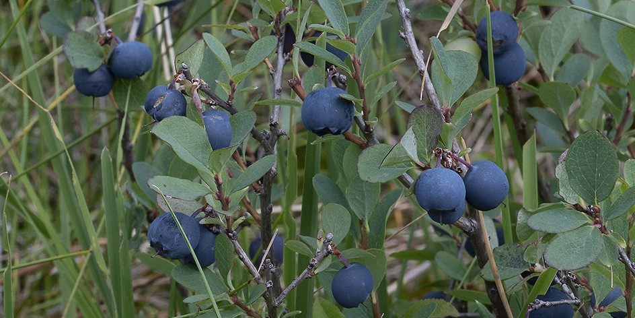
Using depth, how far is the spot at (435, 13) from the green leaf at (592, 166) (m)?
Roughly 0.074 metres.
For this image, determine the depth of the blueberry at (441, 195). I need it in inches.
Around 6.6 inches.
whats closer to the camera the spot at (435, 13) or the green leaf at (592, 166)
Closer: the green leaf at (592, 166)
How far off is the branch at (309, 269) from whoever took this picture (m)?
I'd say 0.187 metres.
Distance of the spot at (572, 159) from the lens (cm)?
It's about 17.9 centimetres away.
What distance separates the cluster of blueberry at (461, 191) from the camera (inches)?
About 6.7 inches from the camera.
